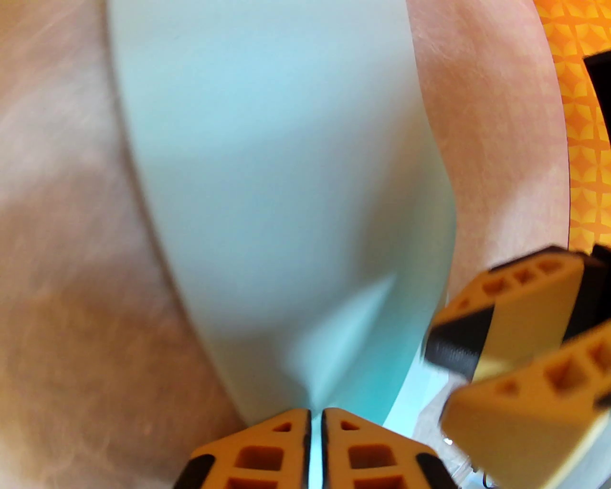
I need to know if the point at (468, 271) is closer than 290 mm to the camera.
Yes.
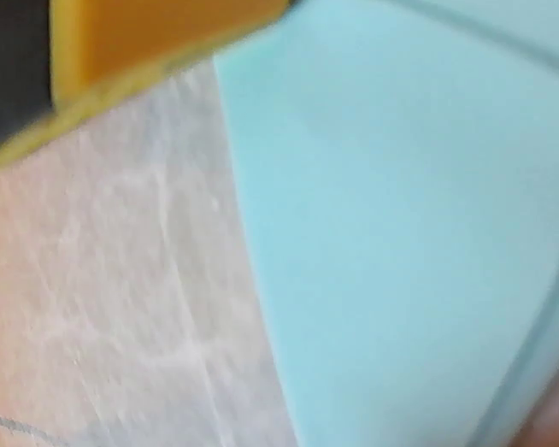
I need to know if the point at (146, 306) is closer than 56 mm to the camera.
No.
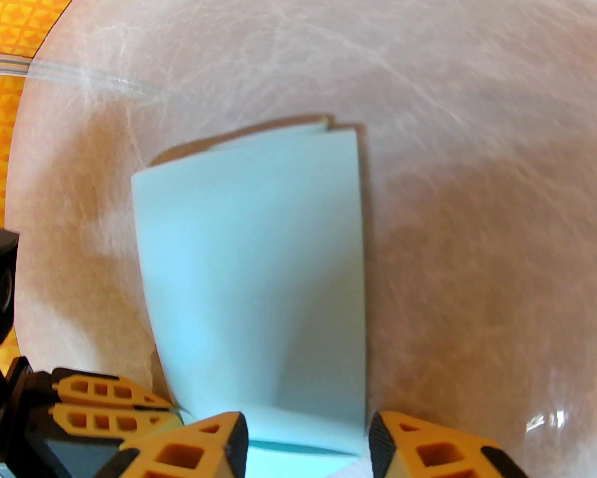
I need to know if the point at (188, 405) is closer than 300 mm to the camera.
Yes.
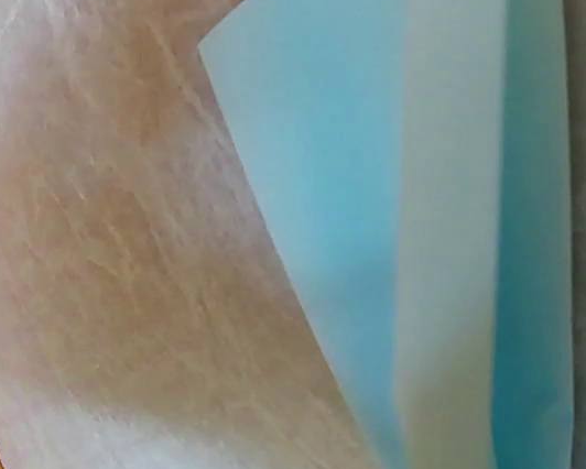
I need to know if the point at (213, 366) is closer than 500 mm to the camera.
Yes.
